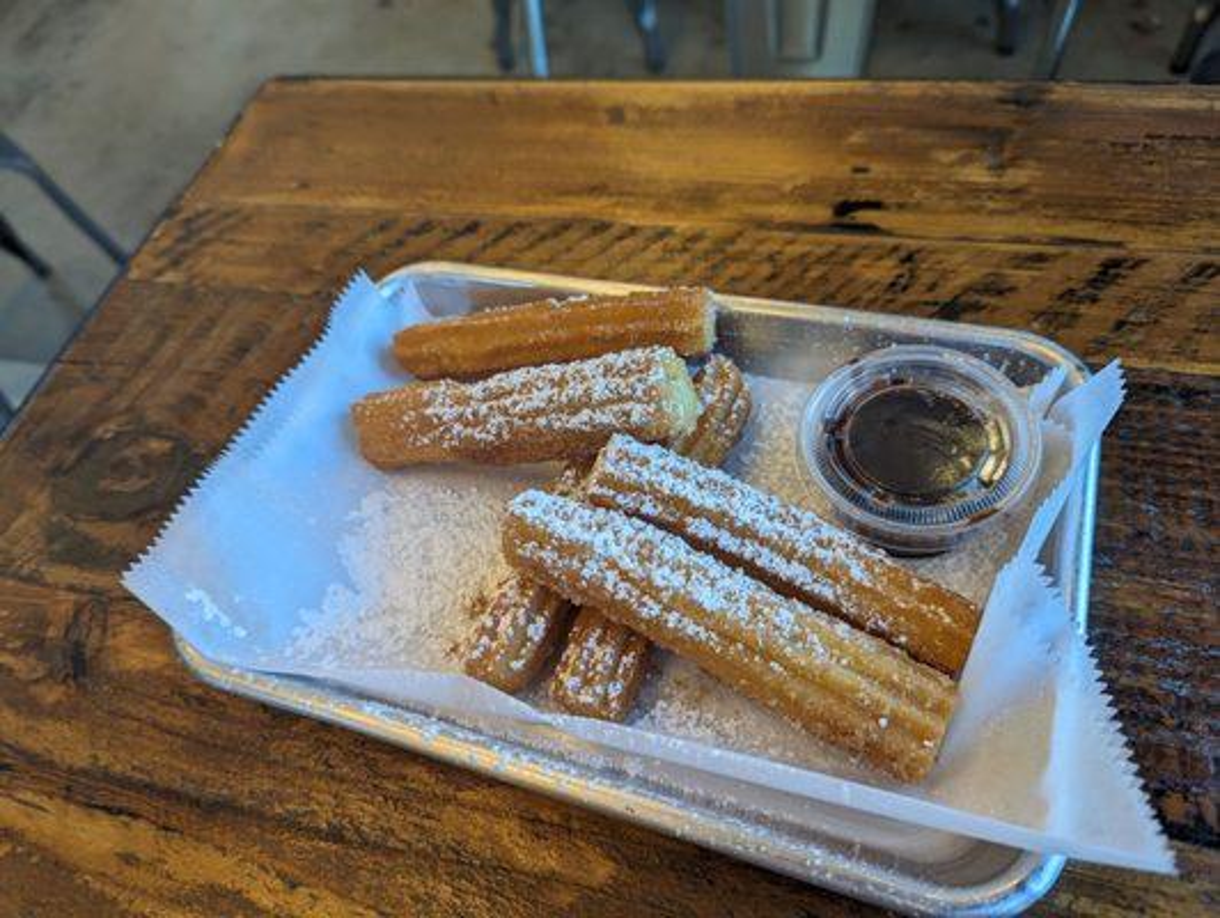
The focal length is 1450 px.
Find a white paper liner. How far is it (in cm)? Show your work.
Pixel: (326, 570)
Endpoints: (189, 506), (1115, 726)
Span in pixels = sqrt((1115 - 189)^2 + (726 - 506)^2) = 952 px
Actual span ≈ 25.5 cm
Depth = focal length * actual span / span in pixels = 1450 * 25.5 / 952 = 38.8 cm
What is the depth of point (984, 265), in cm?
44.1
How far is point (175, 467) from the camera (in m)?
0.453
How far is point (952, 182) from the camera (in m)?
0.464
